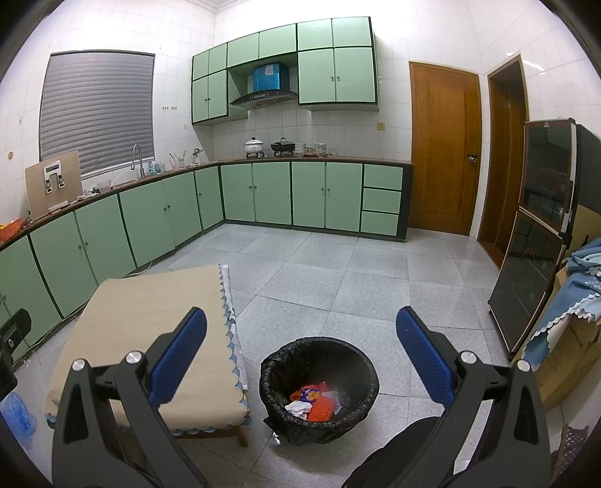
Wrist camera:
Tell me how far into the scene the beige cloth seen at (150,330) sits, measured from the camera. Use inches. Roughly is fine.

18 in.

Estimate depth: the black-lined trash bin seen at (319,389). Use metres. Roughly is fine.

0.68 m.

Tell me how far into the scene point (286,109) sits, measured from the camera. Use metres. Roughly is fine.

2.41 m.

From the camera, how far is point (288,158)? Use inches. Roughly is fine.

85 in.

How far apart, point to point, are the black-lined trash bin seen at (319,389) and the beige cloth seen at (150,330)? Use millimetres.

564 mm.

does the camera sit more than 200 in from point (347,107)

No.

